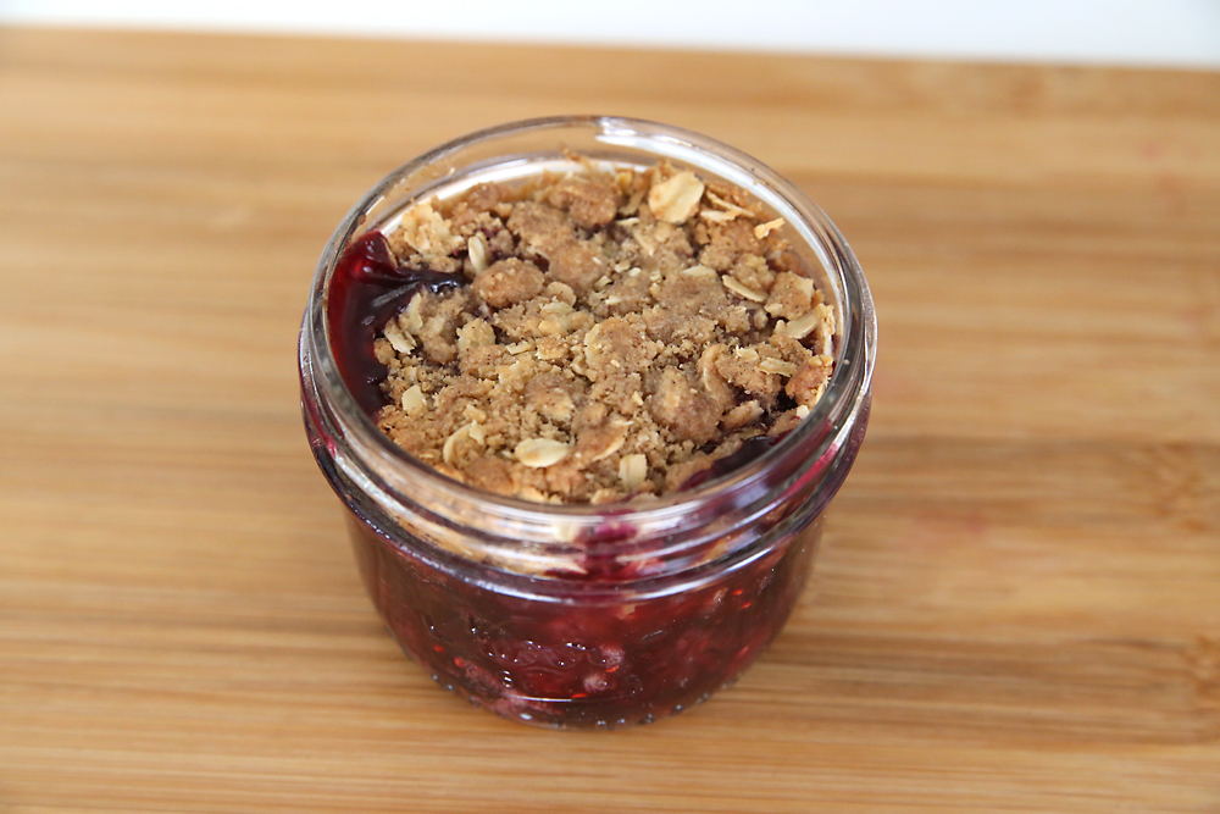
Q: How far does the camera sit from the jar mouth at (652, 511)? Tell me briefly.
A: 248 mm, roughly.
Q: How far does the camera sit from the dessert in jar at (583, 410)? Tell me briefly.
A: 264 mm, roughly.
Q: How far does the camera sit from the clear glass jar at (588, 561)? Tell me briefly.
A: 253 mm, roughly.
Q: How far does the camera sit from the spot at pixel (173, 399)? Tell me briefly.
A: 330 mm, roughly.
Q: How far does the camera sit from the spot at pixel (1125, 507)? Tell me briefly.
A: 321 mm, roughly.
